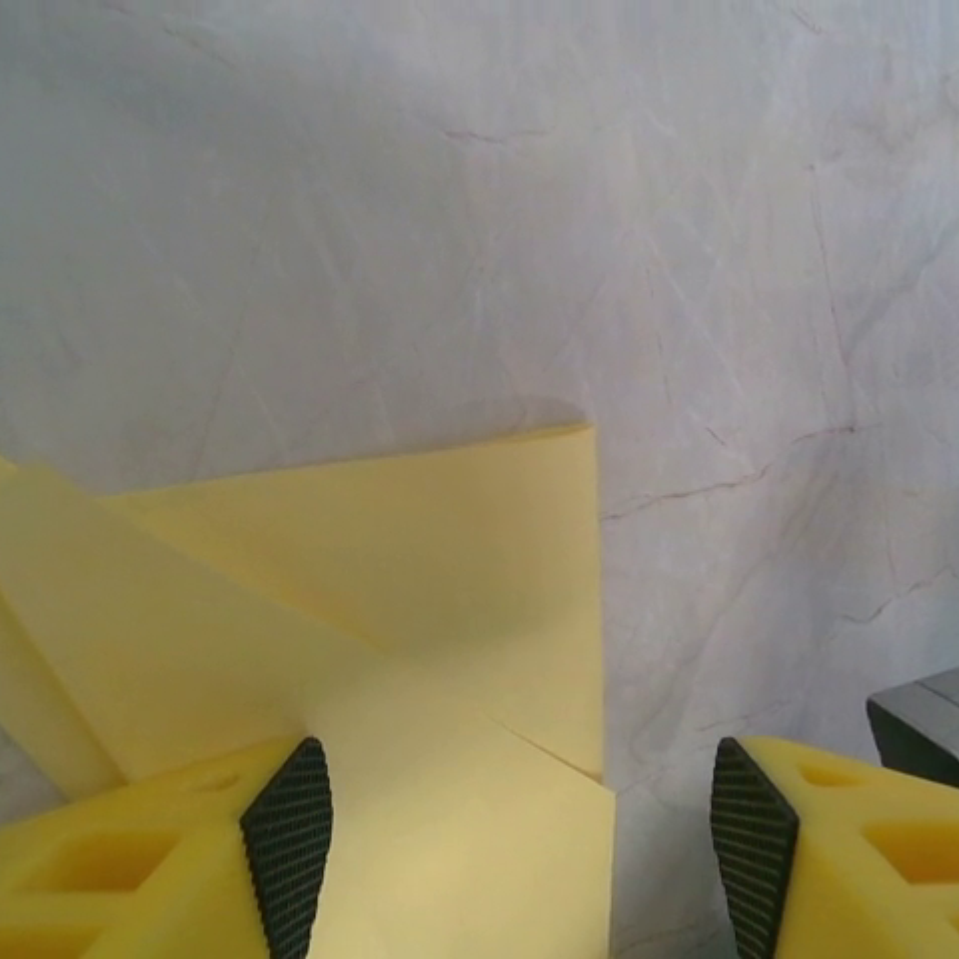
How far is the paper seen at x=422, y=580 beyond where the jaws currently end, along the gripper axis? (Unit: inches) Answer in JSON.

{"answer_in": 0.7}

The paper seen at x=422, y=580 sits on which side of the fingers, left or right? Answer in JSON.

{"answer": "left"}

